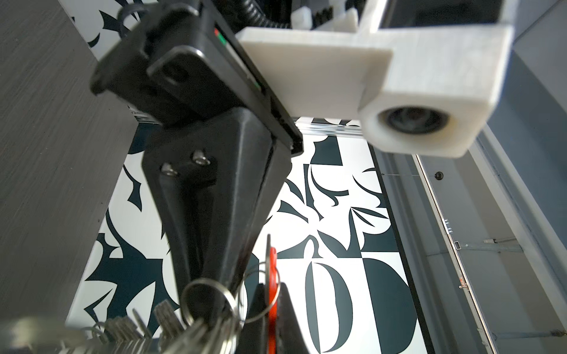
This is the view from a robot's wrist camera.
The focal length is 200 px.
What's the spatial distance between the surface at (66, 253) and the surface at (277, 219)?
54.5 cm

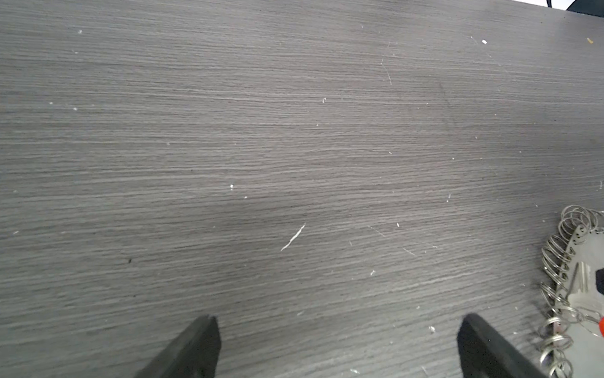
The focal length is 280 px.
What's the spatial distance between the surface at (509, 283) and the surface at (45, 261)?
31.4 cm

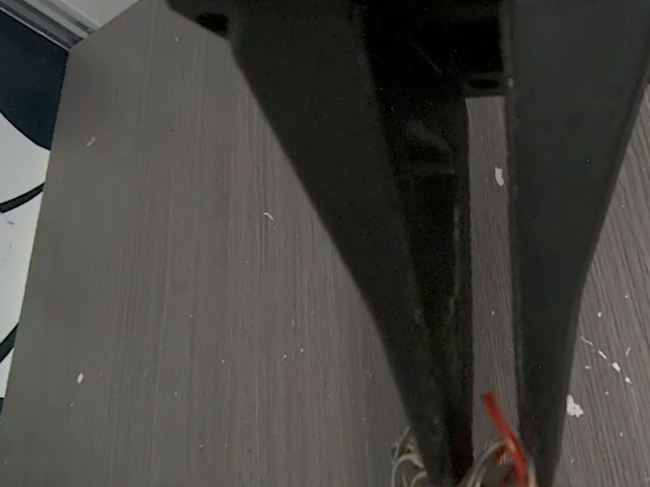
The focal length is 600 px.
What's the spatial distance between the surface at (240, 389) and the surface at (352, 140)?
36.1 cm

